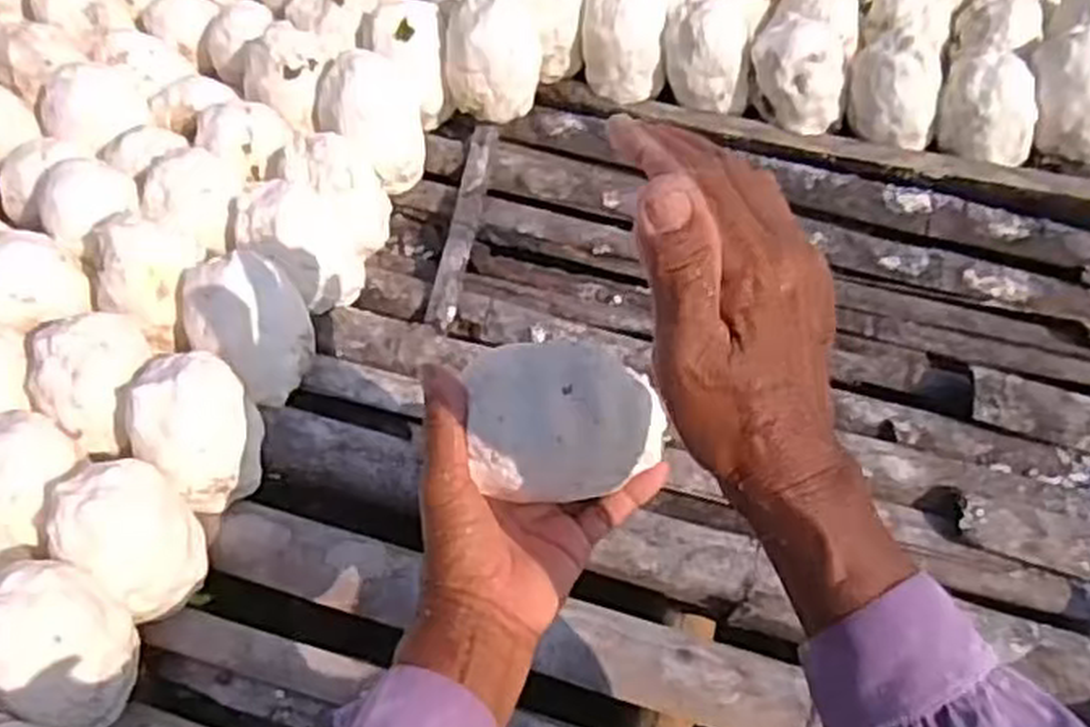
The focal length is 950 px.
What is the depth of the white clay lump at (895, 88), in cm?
82.9
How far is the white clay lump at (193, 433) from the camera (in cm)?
64.7
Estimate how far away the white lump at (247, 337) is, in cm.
69.1
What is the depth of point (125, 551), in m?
0.56
